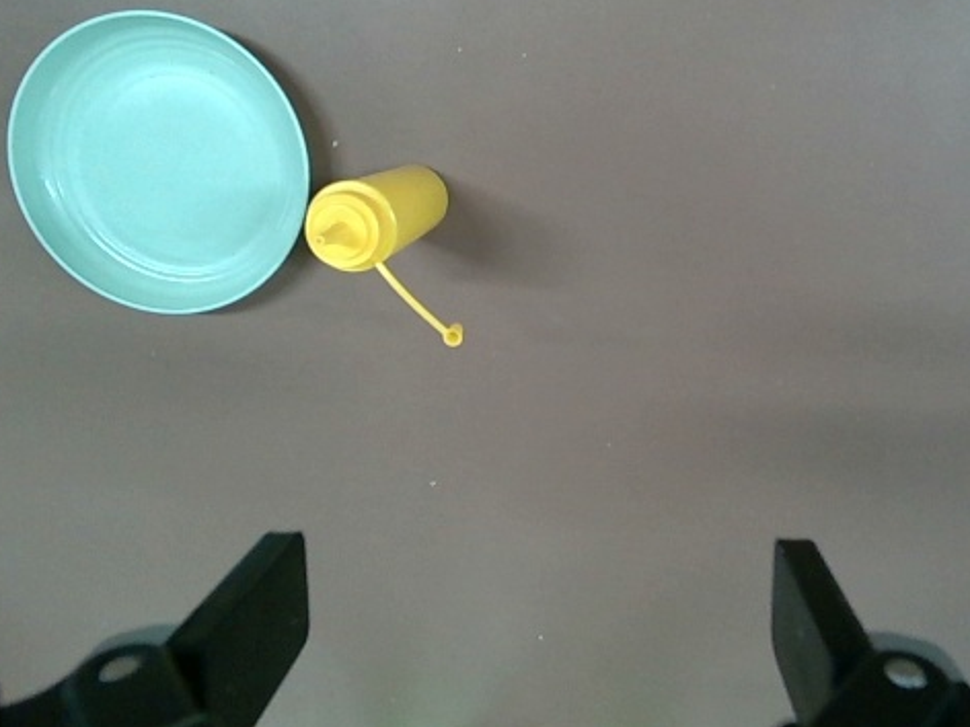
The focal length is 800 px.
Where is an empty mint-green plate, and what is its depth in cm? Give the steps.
Location: (159, 161)
Edges: (45, 49), (271, 275)
Size in pixels = √((271 - 45)² + (275 - 49)²) = 320 px
Actual size ≈ 20.0 cm
Distance = focal length · actual size / size in pixels = 800 · 20.0 / 320 = 50.0 cm
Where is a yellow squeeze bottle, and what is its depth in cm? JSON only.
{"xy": [379, 218], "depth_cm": 40.1}
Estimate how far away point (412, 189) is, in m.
0.468
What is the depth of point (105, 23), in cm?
50.0
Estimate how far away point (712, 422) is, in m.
0.575
